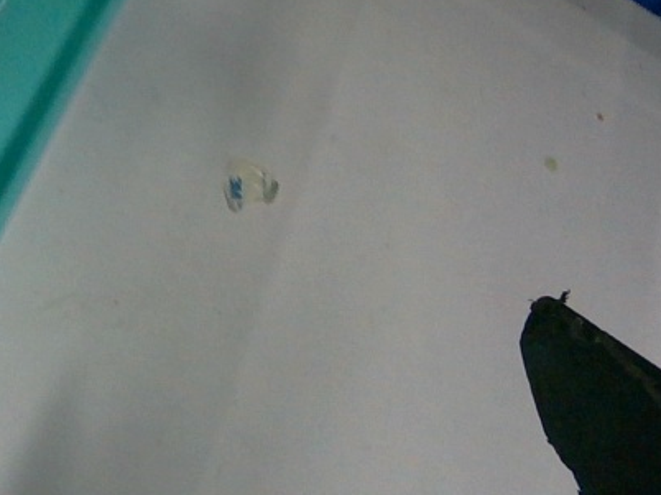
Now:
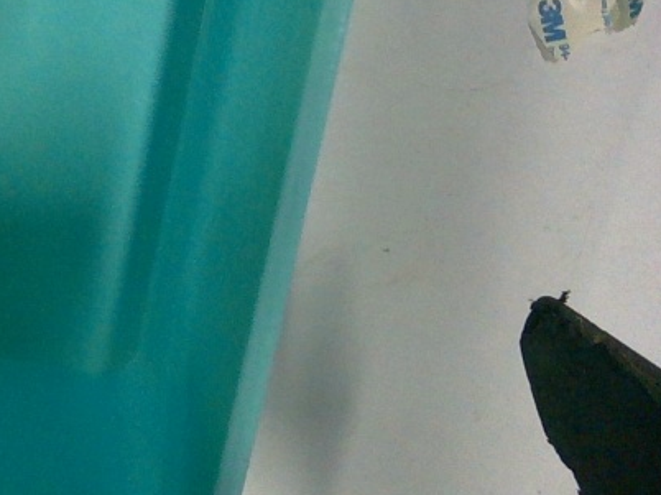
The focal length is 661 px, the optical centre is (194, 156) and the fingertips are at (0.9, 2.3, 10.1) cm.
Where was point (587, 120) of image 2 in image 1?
[250, 250]
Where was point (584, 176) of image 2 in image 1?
[246, 285]
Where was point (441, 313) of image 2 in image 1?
[146, 355]
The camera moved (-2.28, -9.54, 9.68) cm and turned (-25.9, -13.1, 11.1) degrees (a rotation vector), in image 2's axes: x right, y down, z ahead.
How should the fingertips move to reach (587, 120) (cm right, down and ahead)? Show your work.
Same point in image 1: (250, 250)
Lens distortion: small
With the camera's turn undone = (250, 250) rotated by (25.9, 13.1, -11.1) degrees = (404, -89)
Disparity in y = -89 − 120 = -209 px
Pixels from centre = -89 − 156 = -245 px
Depth = (focal length × move down − pixels from centre × move ahead) / disparity = (661 × (-9.54) − (-245) × 9.68) / (-209) = (-6305.94 − (-2371.6)) / (-209) = -3934.34 / (-209) = 18.8 cm
Right of the camera = (x − centre x) × depth / focal length = (587 − 194) × 18.8 / 661 = 11.2 cm
Down from the camera = (y − centre y) × depth / focal length = (120 − 156) × 18.8 / 661 = -1.0 cm
Offset = (right, down, depth) − fingertips = (11.2, -1.0, 18.8) − (0.9, 2.3, 10.1) = (10.3, -3.3, 8.7) cm
Between the fingers? no
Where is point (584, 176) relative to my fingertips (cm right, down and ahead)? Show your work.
Same point in image 1: (246, 285)
Lens distortion: small
With the camera's turn undone = (246, 285) rotated by (25.9, 13.1, -11.1) degrees = (403, -49)
Disparity in y = -49 − 176 = -225 px
Pixels from centre = -49 − 156 = -205 px
Depth = (focal length × move down − pixels from centre × move ahead) / disparity = (661 × (-9.54) − (-205) × 9.68) / (-225) = (-6305.94 − (-1984.4)) / (-225) = -4321.54 / (-225) = 19.2 cm
Right of the camera = (x − centre x) × depth / focal length = (584 − 194) × 19.2 / 661 = 11.3 cm
Down from the camera = (y − centre y) × depth / focal length = (176 − 156) × 19.2 / 661 = 0.6 cm
Offset = (right, down, depth) − fingertips = (11.3, 0.6, 19.2) − (0.9, 2.3, 10.1) = (10.4, -1.7, 9.1) cm
Between the fingers? no
